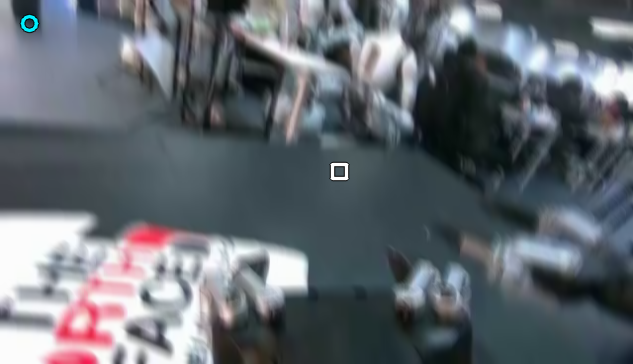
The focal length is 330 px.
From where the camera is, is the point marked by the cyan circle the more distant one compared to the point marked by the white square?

yes

